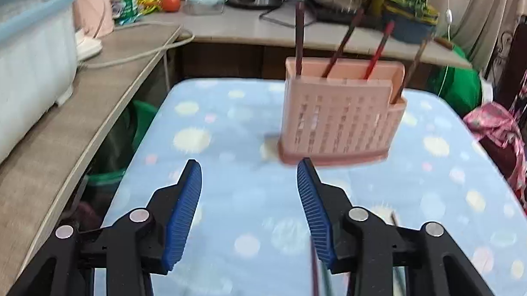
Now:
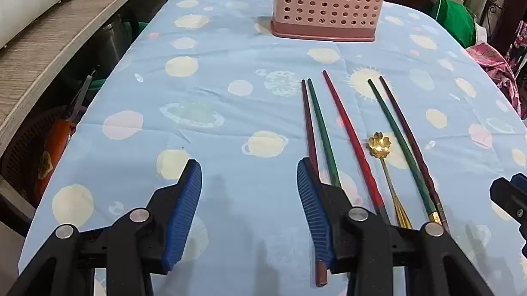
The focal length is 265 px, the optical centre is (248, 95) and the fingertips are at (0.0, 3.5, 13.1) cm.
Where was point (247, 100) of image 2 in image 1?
[254, 261]
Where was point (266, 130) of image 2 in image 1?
out of view
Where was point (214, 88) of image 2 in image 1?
[219, 247]
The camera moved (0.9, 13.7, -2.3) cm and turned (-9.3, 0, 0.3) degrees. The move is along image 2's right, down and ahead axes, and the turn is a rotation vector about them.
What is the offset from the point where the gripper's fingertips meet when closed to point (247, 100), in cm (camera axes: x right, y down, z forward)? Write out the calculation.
Same point in image 1: (254, 261)
Lens distortion: too large to triangulate
Depth by eye ≈ 30.2 cm
Right of the camera = (x - centre x) × depth / focal length = (247 - 248) × 30.2 / 265 = -0.1 cm
Down from the camera = (y - centre y) × depth / focal length = (100 - 95) × 30.2 / 265 = 0.6 cm
From the fingertips = (right, down, depth) - fingertips = (-0.1, 0.6, 30.2) - (0.0, 3.5, 13.1) = (-0.1, -2.9, 17.1) cm
Between the fingers? no
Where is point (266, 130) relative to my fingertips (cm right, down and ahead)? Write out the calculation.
Same point in image 1: out of view, so can't triangulate
Depth by eye ≈ 26.9 cm
Right of the camera ≈ 1.9 cm
Down from the camera ≈ 3.7 cm
From the fingertips = (right, down, depth) - fingertips = (1.9, 3.7, 26.9) - (0.0, 3.5, 13.1) = (1.9, 0.2, 13.8) cm
Between the fingers? no
